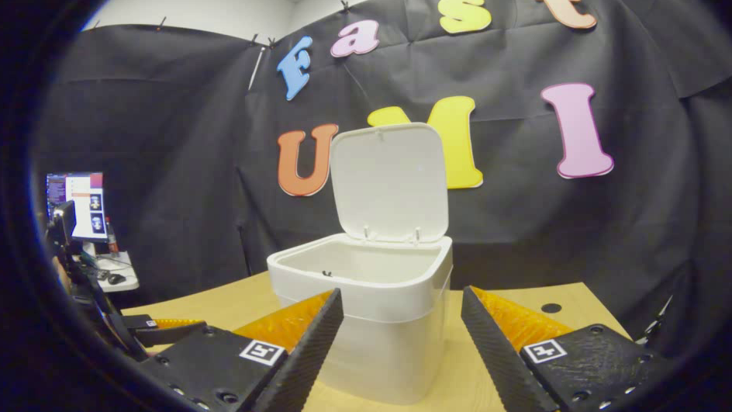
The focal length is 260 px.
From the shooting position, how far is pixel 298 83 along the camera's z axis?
992mm

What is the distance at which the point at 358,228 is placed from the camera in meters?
0.424

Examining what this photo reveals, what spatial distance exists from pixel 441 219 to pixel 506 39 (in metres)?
0.717

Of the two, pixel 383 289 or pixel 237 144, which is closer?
pixel 383 289

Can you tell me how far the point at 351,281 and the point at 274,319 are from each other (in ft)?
0.376

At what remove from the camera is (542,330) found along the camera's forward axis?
7.7 cm

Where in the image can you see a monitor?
[77, 205]

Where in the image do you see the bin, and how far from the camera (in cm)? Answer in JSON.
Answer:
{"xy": [369, 356], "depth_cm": 23.1}

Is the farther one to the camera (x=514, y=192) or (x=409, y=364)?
(x=514, y=192)

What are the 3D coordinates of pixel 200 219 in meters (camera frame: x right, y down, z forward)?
(-0.802, 0.090, 0.993)

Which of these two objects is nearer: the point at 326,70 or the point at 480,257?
the point at 480,257

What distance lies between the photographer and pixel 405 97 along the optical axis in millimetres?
724

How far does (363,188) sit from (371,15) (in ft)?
3.311

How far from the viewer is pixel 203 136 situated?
3.304 feet

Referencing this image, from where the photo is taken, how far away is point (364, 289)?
8.19 inches

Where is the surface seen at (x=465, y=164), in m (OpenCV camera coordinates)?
(0.277, -0.129, 0.642)

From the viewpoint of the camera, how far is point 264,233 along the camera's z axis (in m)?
1.103

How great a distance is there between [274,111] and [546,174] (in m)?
1.169

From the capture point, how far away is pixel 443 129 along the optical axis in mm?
667
